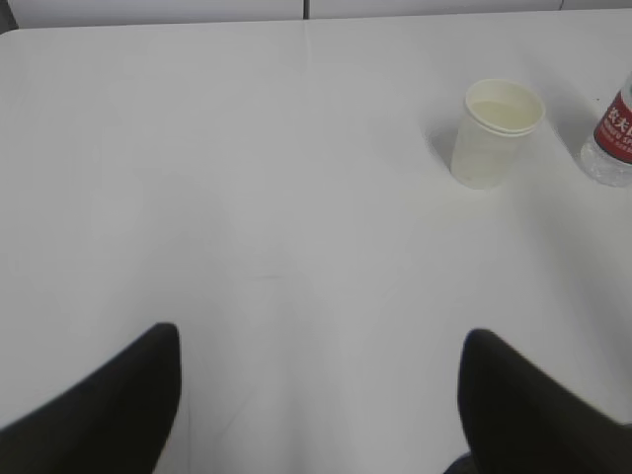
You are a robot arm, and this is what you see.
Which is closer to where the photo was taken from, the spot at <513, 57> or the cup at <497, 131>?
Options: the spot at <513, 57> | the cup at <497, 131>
the cup at <497, 131>
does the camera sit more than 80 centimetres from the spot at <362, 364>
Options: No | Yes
No
